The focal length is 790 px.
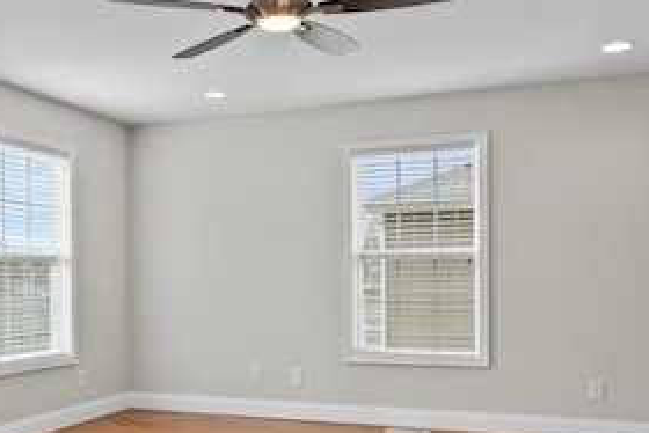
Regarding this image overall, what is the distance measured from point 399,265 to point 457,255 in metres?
0.44

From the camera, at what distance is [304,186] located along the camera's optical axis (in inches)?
252

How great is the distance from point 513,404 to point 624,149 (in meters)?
1.91

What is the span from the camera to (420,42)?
15.8ft

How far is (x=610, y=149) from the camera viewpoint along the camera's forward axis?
228 inches

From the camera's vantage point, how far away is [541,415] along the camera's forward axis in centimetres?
576

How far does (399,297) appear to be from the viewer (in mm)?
6202

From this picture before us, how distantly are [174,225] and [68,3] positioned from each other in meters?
3.07

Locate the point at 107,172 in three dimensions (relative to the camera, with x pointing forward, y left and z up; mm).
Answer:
(6555, 1847, 376)

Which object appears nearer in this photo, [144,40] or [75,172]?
[144,40]

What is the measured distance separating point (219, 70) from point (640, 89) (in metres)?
2.85

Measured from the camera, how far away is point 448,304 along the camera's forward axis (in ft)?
19.9

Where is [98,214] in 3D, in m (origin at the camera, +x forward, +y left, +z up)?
(6.39, 1.89, 0.02)

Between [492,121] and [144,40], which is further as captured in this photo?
[492,121]

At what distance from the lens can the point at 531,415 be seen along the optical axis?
577 cm

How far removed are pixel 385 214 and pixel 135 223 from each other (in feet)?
7.22

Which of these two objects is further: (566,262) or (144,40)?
(566,262)

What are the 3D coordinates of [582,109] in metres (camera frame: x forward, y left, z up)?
(5.86, -1.75, 0.71)

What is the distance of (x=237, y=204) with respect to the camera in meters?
6.56

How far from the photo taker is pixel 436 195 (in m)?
6.16

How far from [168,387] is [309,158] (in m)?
2.31
